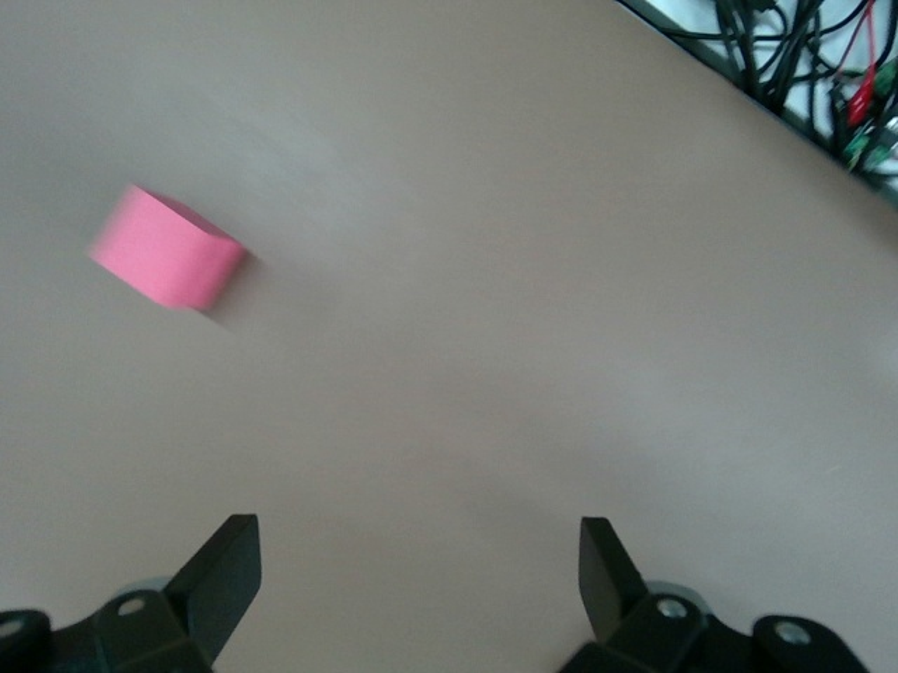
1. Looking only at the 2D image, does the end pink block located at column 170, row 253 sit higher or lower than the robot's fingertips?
Higher.
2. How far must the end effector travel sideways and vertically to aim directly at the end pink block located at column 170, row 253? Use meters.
Left by 0.186 meters, then up by 0.105 meters.
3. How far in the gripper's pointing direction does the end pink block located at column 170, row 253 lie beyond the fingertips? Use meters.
Roughly 0.220 meters.
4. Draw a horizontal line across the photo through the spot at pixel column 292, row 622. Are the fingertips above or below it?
Above.
